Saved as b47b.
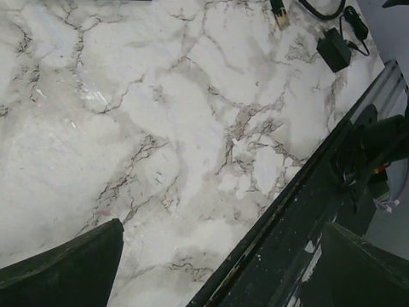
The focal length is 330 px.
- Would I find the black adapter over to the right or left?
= right
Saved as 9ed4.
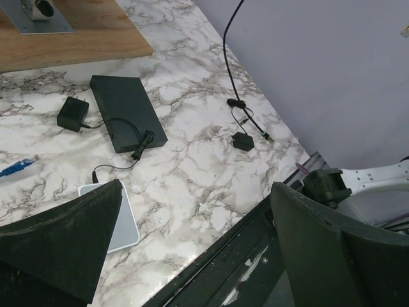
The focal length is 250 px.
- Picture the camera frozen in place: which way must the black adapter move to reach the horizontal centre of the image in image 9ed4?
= right
